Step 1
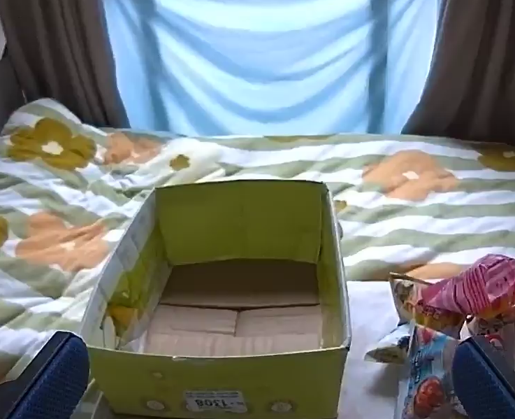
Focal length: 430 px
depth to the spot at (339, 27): 1.54 m.
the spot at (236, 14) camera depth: 1.55 m.
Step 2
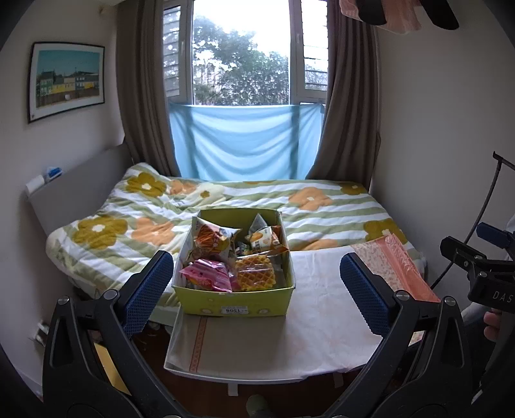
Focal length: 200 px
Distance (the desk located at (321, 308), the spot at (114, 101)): 1.97 m.
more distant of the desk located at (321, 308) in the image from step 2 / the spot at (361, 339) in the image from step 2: The desk located at (321, 308) in the image from step 2.
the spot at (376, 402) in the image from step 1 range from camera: 0.43 m.
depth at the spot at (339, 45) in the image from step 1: 1.58 m.
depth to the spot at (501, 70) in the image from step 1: 1.35 m.
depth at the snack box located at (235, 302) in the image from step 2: 0.36 m.
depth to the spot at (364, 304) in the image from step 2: 0.08 m.
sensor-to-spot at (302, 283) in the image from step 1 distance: 0.59 m.
